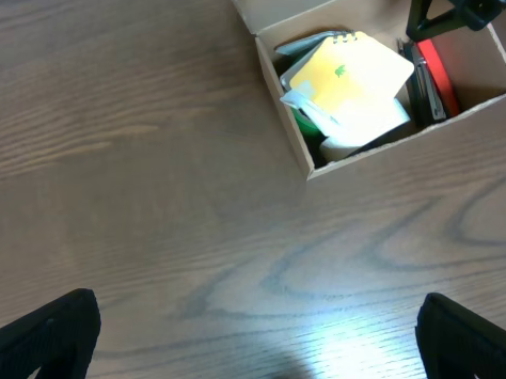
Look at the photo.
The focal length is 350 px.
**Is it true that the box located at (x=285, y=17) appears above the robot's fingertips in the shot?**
Yep.

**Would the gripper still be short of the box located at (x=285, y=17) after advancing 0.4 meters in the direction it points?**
Nope

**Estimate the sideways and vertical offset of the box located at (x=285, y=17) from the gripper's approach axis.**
3 centimeters right and 7 centimeters up.

